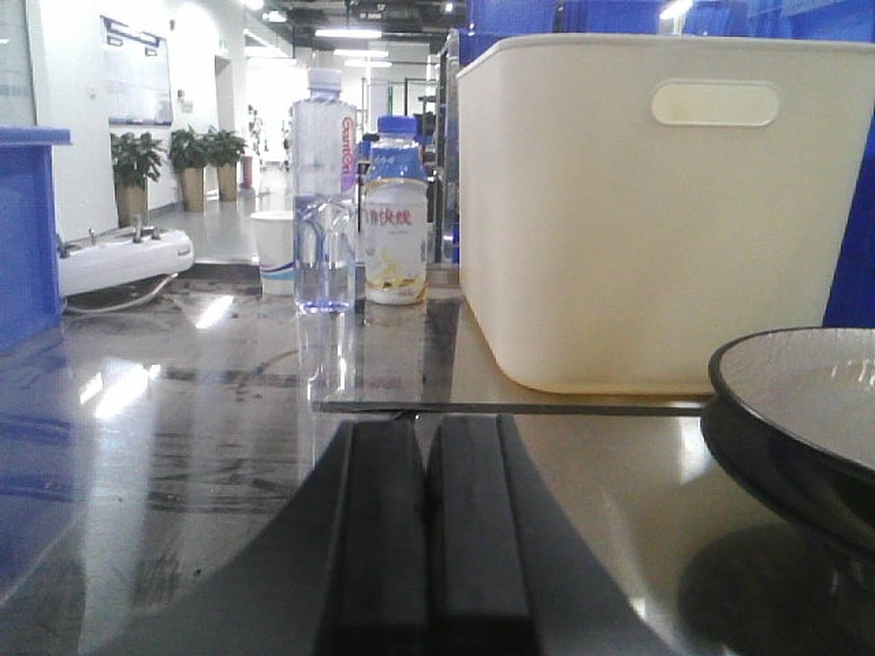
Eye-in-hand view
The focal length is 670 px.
How wide is the small drink bottle, for grasping purposes?
a: 0.108 m
b: 0.062 m
b
What's the physical length of the small drink bottle?
a: 0.184 m
b: 0.391 m
a
Between the small drink bottle and the disk, which is at greater depth?
a: the small drink bottle
b: the disk
a
Give me the depth of the paper cup.
a: 0.379 m
b: 0.116 m
c: 0.210 m
d: 0.687 m
d
